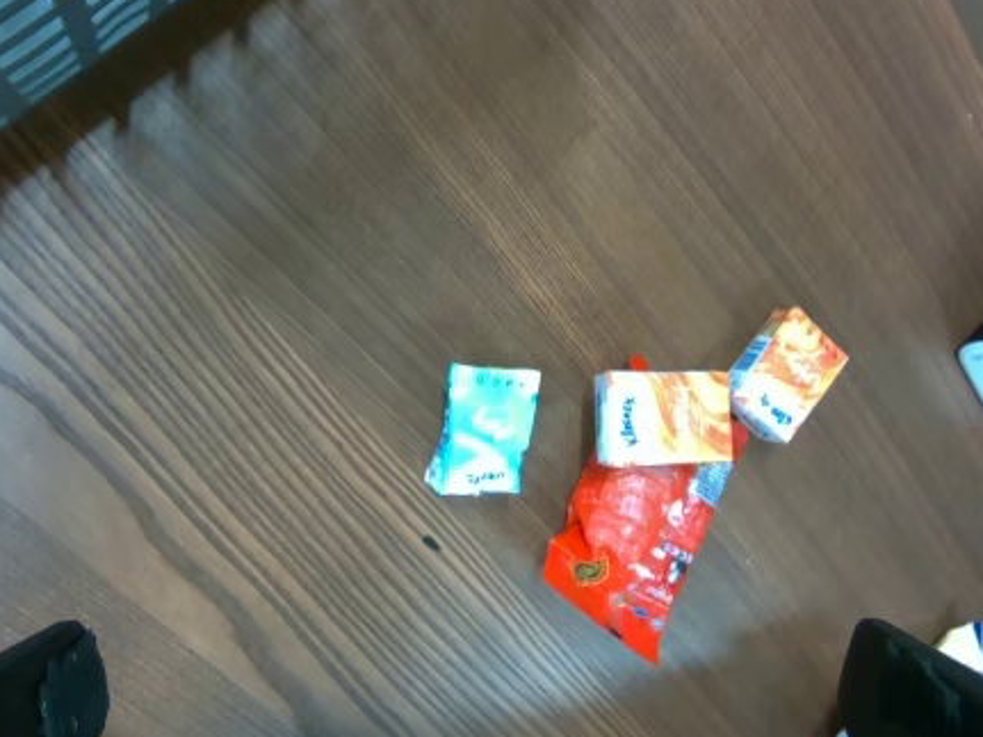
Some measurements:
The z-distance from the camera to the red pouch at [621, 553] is 432 millimeters.
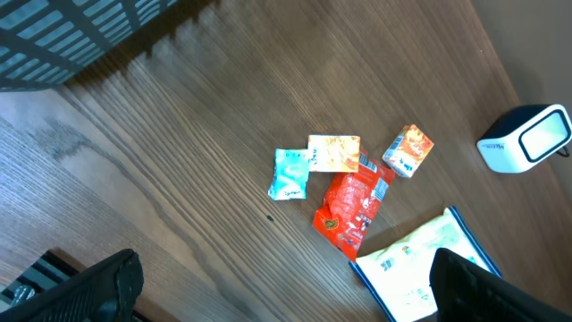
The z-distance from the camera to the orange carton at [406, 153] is 466 millimeters.
